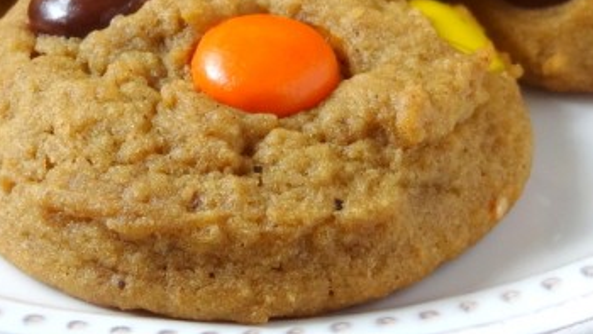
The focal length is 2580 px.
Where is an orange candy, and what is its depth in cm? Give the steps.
Location: (263, 65)
Opposite edges: (190, 60), (338, 70)
Apparent size = sqrt((338 - 190)^2 + (70 - 60)^2) = 148 px
Real size: about 1.6 cm
Distance from the camera = focal length * real size / apparent size = 2580 * 1.6 / 148 = 27.9 cm
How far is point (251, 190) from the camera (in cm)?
26.4
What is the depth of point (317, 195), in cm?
26.4
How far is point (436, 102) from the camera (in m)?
0.270
